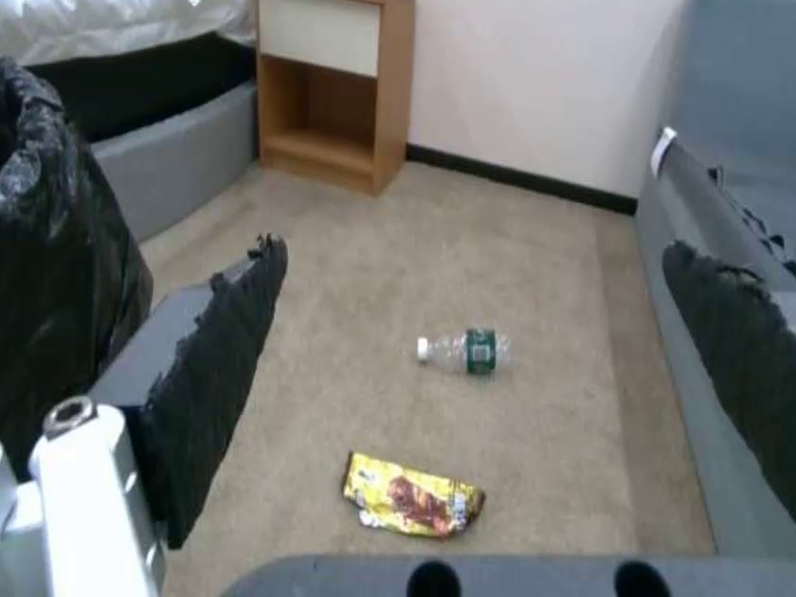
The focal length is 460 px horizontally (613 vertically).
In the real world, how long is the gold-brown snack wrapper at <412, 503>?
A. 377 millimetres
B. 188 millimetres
B

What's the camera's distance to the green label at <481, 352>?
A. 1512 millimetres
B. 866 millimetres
B

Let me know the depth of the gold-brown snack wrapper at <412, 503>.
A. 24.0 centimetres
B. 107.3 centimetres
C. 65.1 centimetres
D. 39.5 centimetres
C

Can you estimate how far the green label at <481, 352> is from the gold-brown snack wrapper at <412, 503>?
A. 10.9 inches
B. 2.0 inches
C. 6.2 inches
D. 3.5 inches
A

